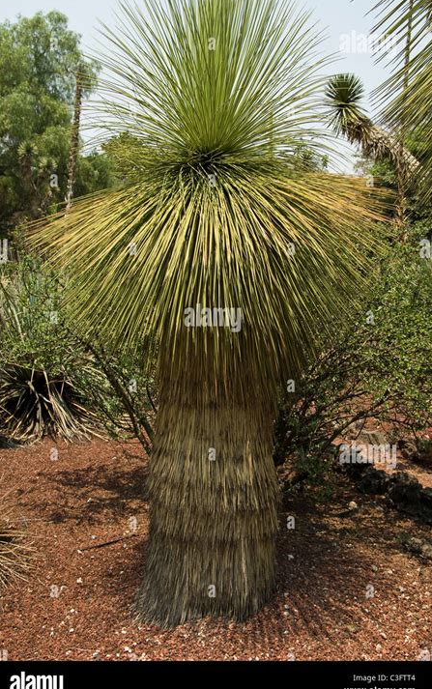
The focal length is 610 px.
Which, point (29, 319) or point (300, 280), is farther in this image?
point (29, 319)

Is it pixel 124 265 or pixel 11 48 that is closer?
pixel 124 265

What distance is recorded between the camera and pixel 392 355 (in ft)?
17.9

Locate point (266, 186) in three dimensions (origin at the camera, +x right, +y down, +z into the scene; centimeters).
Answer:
(31, -99, 383)

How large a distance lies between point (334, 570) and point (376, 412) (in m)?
1.58

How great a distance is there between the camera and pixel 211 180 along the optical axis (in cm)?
376

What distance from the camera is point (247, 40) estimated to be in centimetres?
384

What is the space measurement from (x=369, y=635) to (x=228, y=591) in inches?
41.3

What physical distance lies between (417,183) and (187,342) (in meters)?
1.63

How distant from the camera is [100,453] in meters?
8.82

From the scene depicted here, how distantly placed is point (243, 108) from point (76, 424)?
6.91 m

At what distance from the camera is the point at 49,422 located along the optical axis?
9654 mm

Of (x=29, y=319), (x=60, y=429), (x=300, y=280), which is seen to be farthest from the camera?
(x=60, y=429)

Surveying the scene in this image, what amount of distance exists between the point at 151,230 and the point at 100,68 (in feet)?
5.20

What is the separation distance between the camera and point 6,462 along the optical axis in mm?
8060

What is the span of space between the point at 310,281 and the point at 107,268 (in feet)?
4.08

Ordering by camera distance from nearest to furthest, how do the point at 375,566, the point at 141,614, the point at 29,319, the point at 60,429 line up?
the point at 141,614 < the point at 375,566 < the point at 29,319 < the point at 60,429

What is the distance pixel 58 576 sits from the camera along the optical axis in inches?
205

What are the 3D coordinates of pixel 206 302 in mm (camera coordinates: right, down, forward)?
(-57, -247, 3640)

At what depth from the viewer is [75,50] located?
27.4m

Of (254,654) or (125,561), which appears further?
(125,561)

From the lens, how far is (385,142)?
53.0 ft

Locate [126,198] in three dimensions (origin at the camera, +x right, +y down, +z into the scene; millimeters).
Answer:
(-592, -961, 4037)
